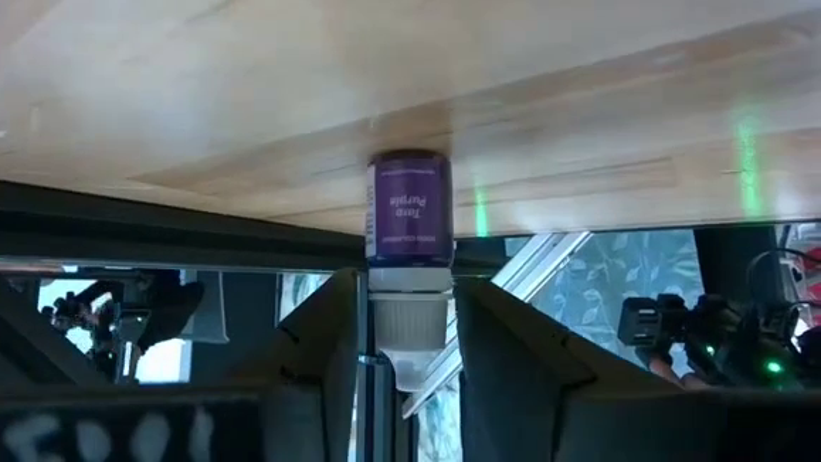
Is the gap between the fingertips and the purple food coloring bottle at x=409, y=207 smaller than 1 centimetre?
no
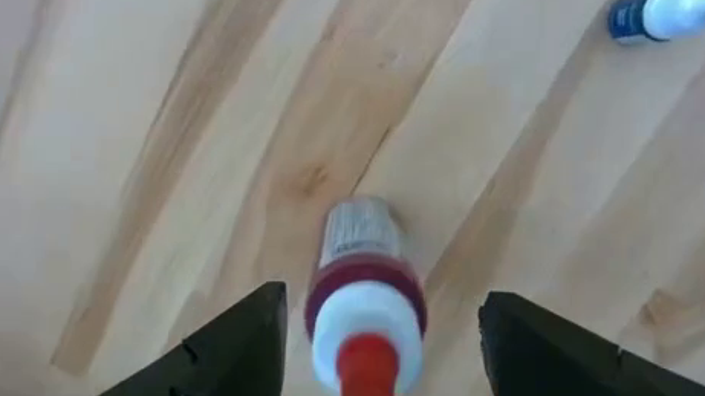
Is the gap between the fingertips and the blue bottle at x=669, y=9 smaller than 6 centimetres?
no
